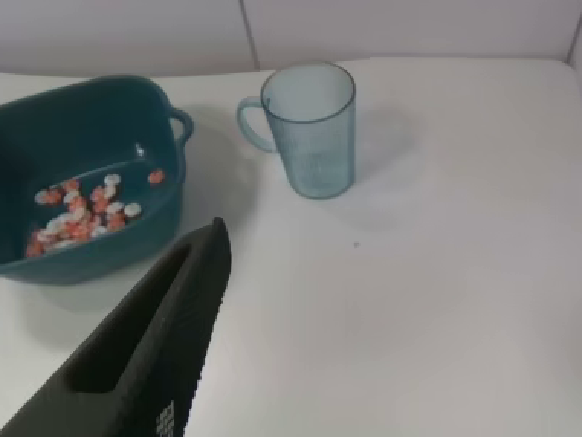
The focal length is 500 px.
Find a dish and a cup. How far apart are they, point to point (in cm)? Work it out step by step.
Dish: at (55, 174), depth ≈ 53.4 cm
Cup: at (312, 132), depth ≈ 42.4 cm
Offset in the image plane ≈ 29.1 cm
Depth offset = 53.4 − 42.4 = 11.0 cm
Total distance = √(offset in the image plane² + depth offset²) = √(29.1² + 11.0²) = 31.1 cm
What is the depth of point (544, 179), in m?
0.514
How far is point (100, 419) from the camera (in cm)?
7.4
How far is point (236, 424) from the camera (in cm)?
39.1
